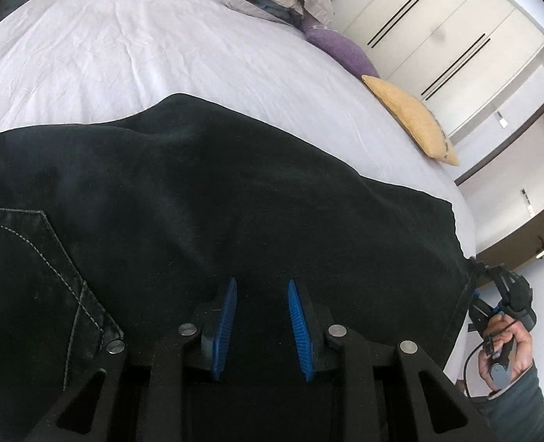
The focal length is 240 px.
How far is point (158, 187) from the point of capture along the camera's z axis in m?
0.135

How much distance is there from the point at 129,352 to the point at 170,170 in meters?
0.115

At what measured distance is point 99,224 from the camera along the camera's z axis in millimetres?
109

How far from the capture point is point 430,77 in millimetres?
1792

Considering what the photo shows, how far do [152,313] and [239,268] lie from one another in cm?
5.8

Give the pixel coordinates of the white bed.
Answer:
(113, 51)

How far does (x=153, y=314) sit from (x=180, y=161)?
0.099 meters

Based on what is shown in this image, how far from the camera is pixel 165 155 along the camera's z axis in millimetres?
145

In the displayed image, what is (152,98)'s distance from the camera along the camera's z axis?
200 mm

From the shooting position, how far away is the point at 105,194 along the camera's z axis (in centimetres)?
11.6

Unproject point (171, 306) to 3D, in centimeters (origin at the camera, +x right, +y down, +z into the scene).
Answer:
(-5.2, 4.4, 11.2)

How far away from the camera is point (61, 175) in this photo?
0.105m

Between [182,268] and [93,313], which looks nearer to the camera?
[93,313]

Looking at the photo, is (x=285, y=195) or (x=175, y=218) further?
(x=285, y=195)

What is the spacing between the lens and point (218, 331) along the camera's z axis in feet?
0.241

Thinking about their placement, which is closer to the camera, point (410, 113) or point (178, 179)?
point (178, 179)

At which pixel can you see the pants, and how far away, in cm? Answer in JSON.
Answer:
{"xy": [199, 207], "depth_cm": 14.4}

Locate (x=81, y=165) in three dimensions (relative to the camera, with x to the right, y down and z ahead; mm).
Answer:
(-120, -37, 114)

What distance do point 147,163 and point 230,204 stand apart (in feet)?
0.203
